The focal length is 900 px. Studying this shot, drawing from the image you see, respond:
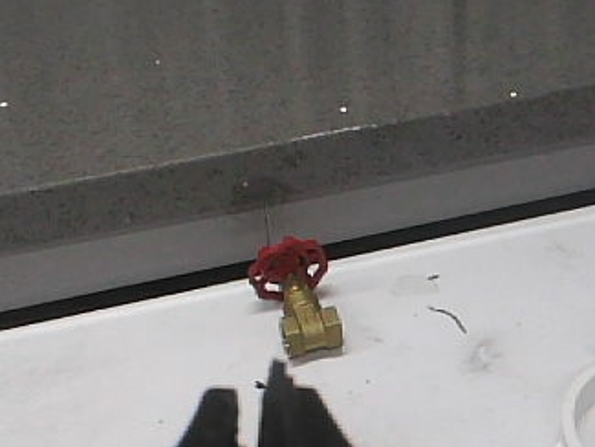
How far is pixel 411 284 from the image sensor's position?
0.583 meters

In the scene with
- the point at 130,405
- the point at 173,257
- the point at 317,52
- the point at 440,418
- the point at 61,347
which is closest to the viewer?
the point at 440,418

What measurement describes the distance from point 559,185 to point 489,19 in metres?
0.164

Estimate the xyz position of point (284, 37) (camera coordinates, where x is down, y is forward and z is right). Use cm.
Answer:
(-15.2, 74.0, -1.1)

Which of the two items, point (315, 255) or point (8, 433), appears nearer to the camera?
point (8, 433)

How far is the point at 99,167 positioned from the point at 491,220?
0.901ft

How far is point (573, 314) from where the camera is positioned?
542 millimetres

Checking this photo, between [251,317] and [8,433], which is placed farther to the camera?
[251,317]

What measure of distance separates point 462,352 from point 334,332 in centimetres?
7.5

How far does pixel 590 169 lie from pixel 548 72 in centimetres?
7.7

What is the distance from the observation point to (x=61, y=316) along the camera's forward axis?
1.934ft

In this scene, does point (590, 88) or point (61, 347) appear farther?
point (590, 88)

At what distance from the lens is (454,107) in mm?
587

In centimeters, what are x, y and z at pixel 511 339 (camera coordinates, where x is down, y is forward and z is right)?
(6.8, 52.7, 12.4)

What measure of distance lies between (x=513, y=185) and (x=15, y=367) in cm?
35.4

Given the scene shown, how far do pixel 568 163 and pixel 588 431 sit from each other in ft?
0.767

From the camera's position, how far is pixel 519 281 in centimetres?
57.7

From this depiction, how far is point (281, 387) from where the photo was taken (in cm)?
12.1

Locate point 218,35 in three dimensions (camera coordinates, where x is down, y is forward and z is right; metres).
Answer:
(-0.159, 0.763, -0.067)

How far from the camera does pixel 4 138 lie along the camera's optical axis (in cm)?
61.7

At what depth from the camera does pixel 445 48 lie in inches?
26.81

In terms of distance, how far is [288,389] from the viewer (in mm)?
121

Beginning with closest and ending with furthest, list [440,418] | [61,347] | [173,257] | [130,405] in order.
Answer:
[440,418] → [130,405] → [61,347] → [173,257]
